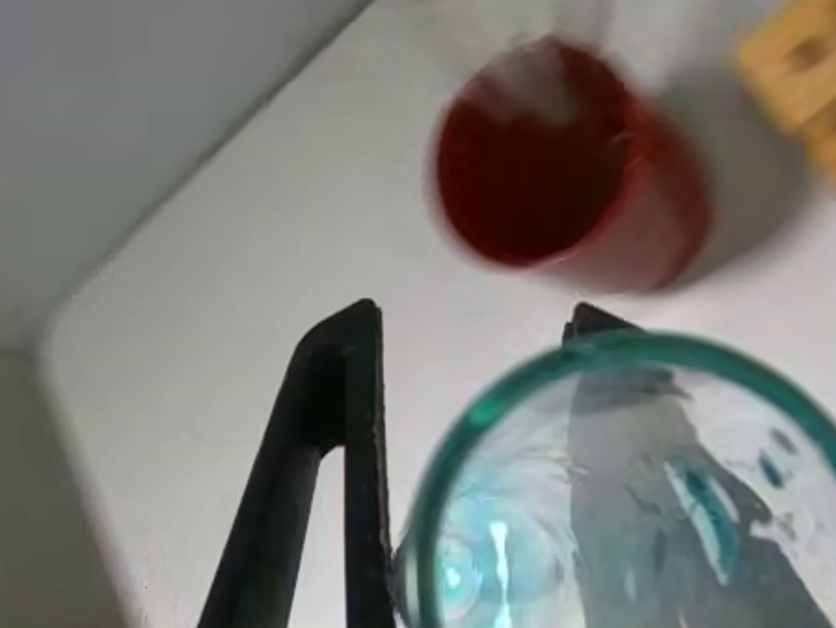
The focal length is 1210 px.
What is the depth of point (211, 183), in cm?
62.4
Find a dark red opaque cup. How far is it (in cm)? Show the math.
Pixel: (572, 196)
Endpoints: (440, 130), (708, 203)
Size in the image = √((708 - 440)² + (203 - 130)²) = 278 px
Real size ≈ 10.2 cm
Depth = focal length · real size / size in the image = 1210 · 10.2 / 278 = 44.4 cm
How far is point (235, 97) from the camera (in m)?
0.60
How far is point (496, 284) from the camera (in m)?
0.52
